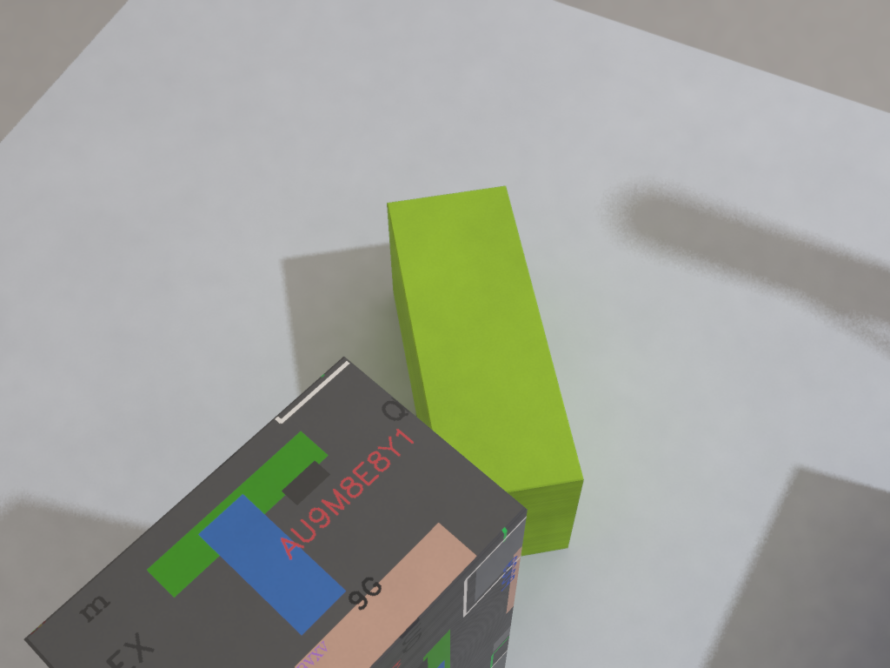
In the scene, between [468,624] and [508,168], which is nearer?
[468,624]

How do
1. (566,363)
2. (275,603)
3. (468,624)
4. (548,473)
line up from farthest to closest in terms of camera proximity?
(566,363)
(548,473)
(468,624)
(275,603)

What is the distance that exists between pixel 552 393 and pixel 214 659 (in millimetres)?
181

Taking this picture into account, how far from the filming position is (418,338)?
1.373ft

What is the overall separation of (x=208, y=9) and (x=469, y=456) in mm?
314

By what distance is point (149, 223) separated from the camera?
1.718ft

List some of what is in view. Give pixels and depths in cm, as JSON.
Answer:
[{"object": "block", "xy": [484, 352], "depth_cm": 41.5}]

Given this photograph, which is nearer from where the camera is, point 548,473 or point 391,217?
point 548,473

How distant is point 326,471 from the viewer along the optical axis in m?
0.280

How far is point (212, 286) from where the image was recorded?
0.506 metres

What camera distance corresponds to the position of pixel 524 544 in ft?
1.415

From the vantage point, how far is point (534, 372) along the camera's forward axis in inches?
16.18

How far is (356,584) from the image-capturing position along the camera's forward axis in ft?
0.871

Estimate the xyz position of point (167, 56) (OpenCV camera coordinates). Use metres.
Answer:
(-0.136, -0.136, 0.577)

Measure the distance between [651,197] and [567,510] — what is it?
0.179 metres

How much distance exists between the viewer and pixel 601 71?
1.874 ft

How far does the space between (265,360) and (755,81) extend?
27.3cm

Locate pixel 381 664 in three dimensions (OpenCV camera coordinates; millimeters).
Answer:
(-14, 73, 259)
